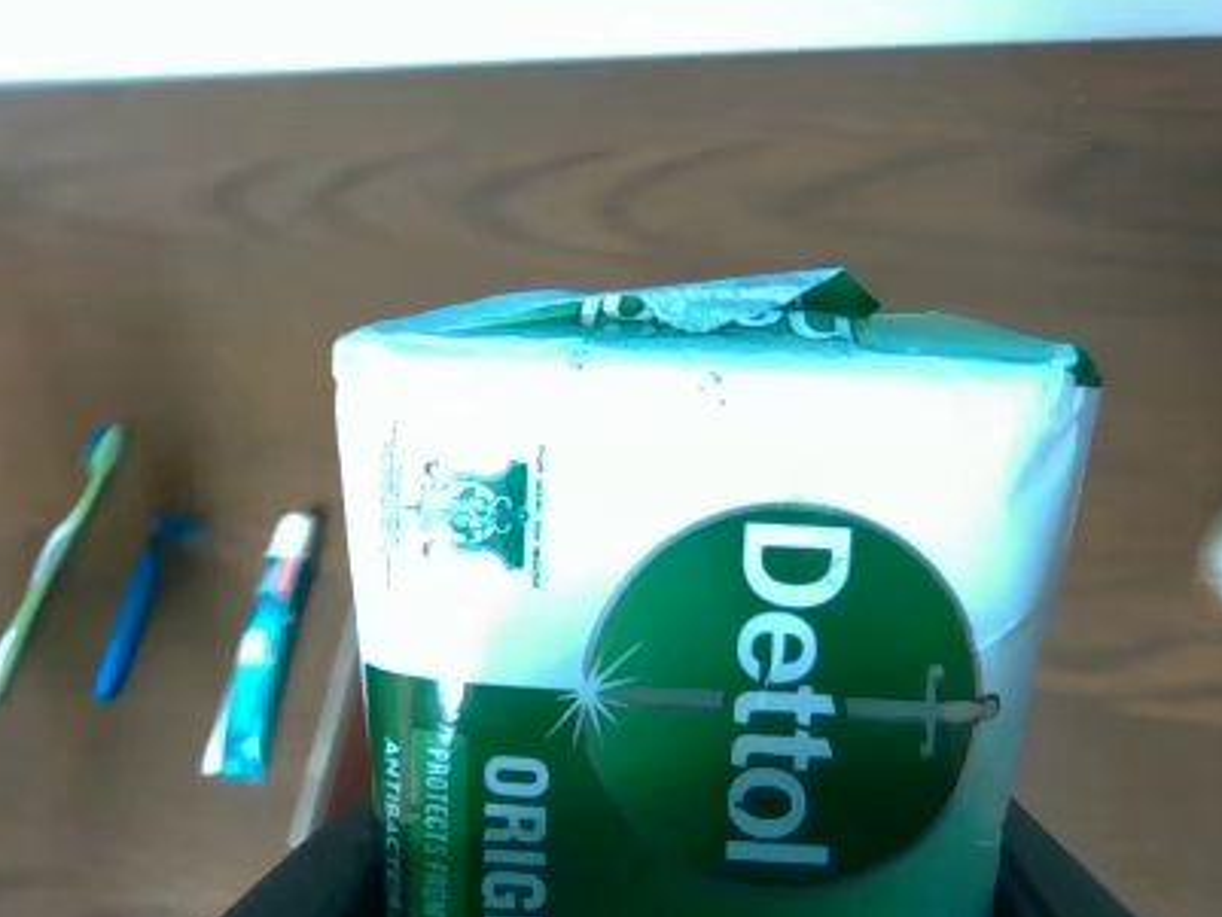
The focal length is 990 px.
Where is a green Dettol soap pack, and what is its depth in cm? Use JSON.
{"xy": [711, 488], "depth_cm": 6.4}
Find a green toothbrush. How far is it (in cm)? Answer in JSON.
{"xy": [108, 440], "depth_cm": 62.5}
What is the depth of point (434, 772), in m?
0.069
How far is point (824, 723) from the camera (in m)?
0.067
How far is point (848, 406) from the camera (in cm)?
6.3
